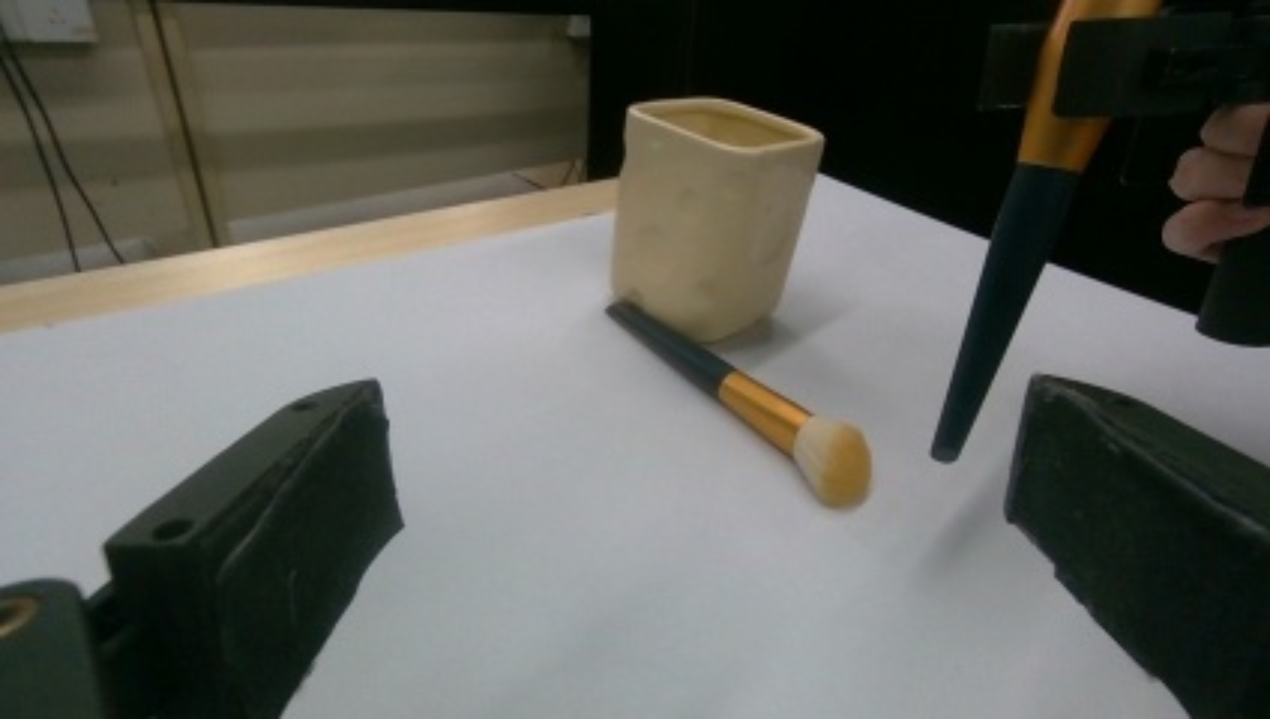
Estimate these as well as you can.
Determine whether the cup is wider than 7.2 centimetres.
Yes.

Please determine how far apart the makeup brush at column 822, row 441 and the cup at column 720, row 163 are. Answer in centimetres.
Estimated: 12.9 centimetres.

